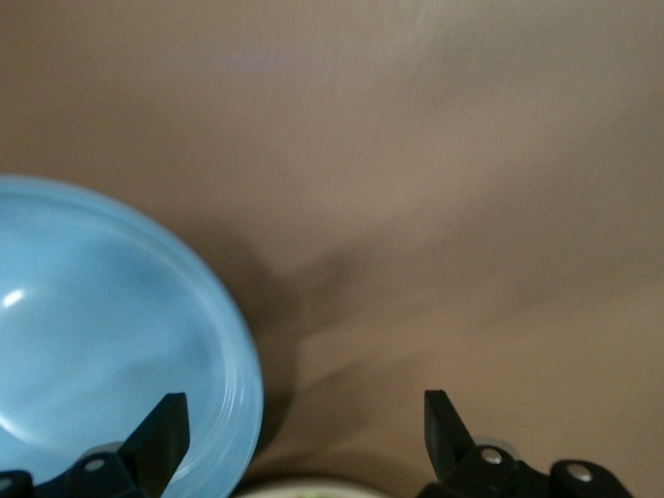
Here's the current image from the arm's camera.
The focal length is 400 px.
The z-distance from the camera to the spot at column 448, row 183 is 18.0 centimetres.
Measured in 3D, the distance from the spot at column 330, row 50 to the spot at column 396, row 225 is 8.0 centimetres.
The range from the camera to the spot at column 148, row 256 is 18.3 centimetres.
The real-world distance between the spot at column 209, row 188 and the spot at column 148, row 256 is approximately 4.2 centimetres.
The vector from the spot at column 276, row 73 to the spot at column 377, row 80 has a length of 4.2 centimetres.
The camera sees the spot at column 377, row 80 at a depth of 16.8 centimetres.
